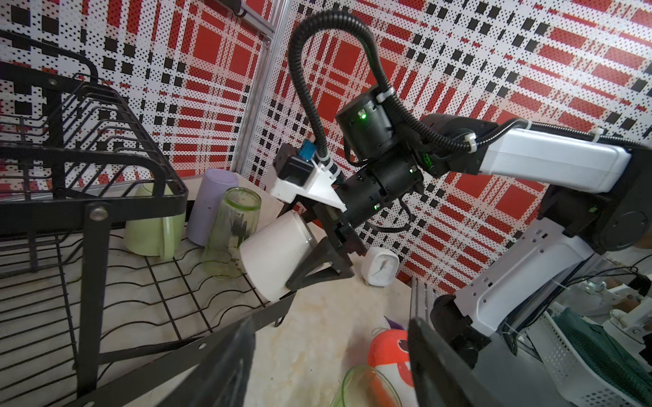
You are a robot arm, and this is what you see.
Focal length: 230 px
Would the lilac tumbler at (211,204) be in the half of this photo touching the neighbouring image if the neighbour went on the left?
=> yes
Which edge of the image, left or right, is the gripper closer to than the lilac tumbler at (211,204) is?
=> right
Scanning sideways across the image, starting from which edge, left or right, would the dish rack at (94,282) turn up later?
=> right
